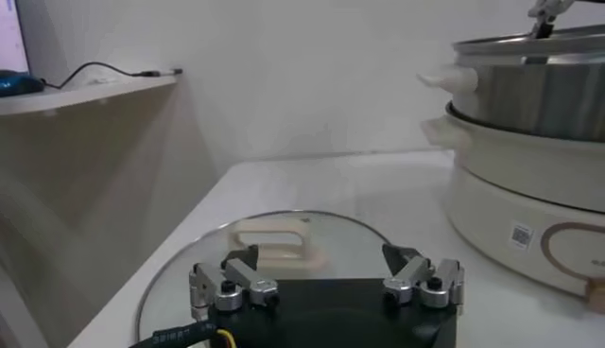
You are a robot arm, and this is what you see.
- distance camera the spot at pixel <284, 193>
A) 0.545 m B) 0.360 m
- A) 0.545 m
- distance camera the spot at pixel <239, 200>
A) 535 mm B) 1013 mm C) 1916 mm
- A) 535 mm
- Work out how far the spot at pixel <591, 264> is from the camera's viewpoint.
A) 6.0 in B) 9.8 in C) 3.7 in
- B) 9.8 in
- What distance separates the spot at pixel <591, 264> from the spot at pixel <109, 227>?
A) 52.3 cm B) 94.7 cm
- B) 94.7 cm
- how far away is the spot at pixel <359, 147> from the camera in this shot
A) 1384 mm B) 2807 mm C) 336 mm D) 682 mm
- D) 682 mm
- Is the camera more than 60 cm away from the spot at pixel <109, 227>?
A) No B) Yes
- B) Yes
